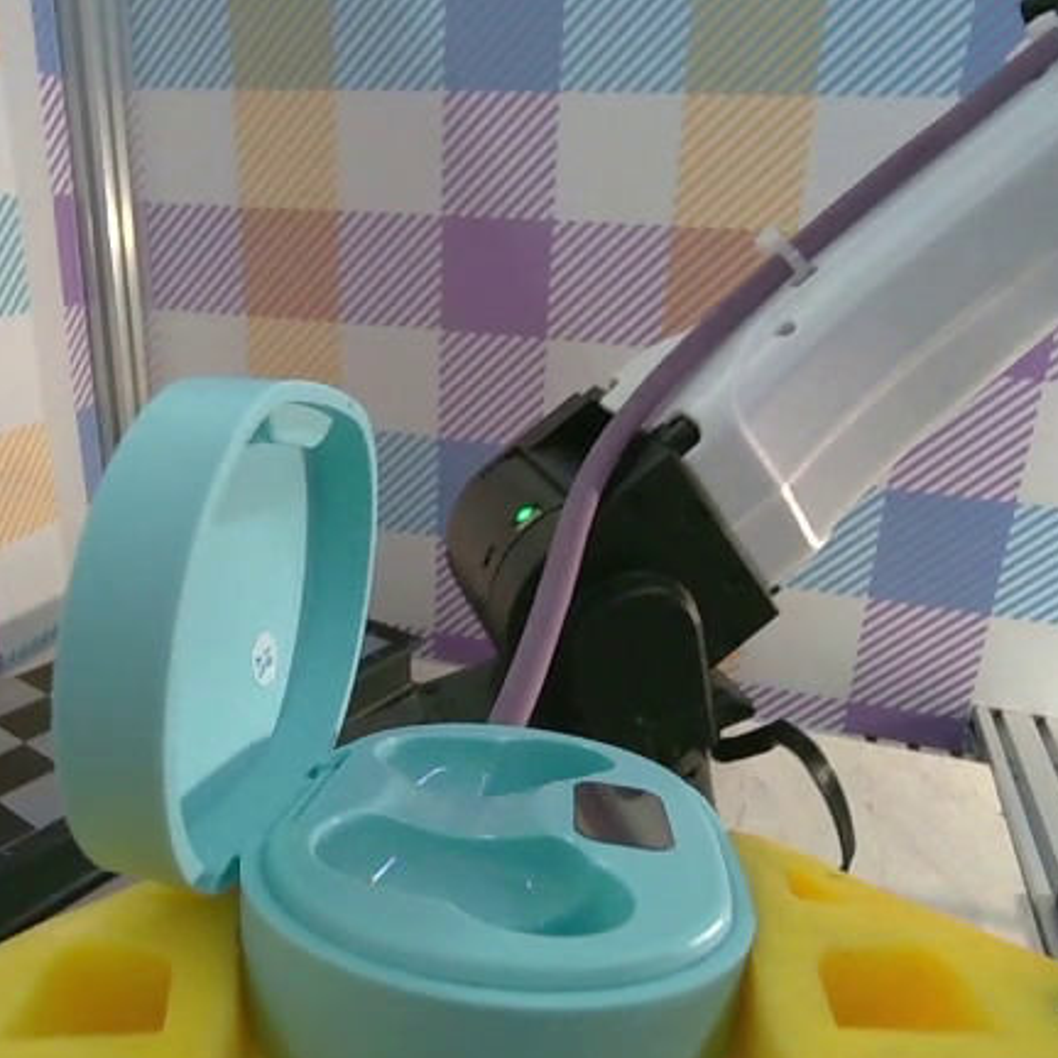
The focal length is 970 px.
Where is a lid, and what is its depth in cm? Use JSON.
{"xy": [224, 564], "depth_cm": 8.1}
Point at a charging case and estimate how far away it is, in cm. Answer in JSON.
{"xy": [486, 980], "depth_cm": 5.7}
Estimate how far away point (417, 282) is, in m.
0.764
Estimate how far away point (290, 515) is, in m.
0.094
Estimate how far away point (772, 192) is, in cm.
66.6
